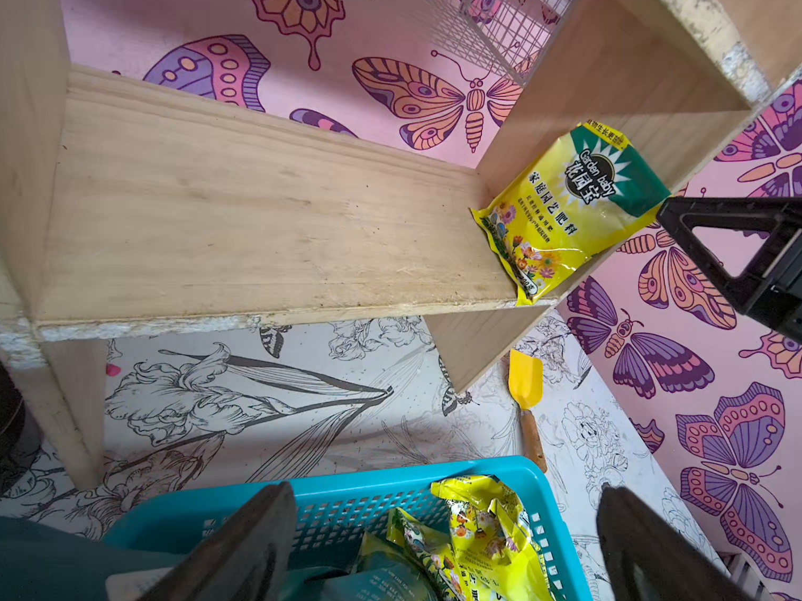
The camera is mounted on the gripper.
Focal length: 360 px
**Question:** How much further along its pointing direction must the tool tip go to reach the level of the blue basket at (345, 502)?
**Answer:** Still 11.7 cm.

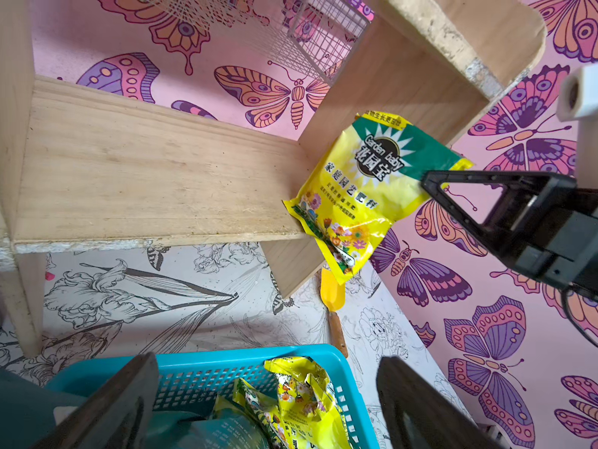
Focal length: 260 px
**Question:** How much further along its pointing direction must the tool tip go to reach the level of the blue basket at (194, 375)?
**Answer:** Still 11.7 cm.

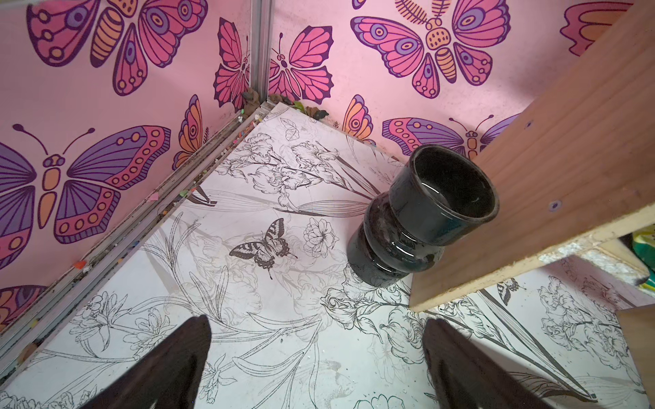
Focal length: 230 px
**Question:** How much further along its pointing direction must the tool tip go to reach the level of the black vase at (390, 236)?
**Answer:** Still 15.1 cm.

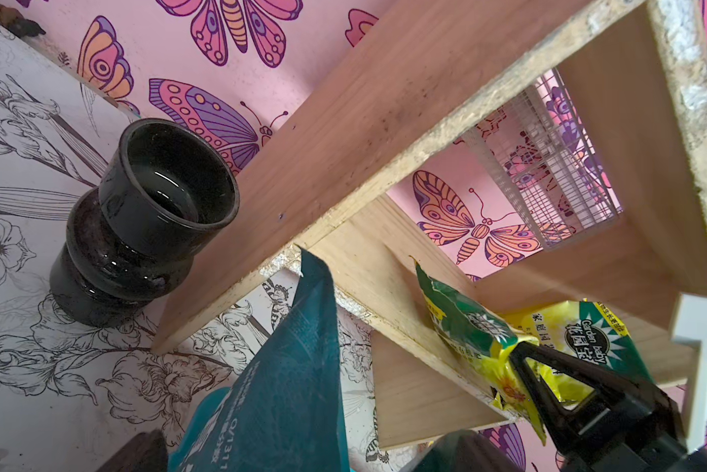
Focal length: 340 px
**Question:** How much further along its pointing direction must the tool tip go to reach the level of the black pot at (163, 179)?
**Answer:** Still 22.5 cm.

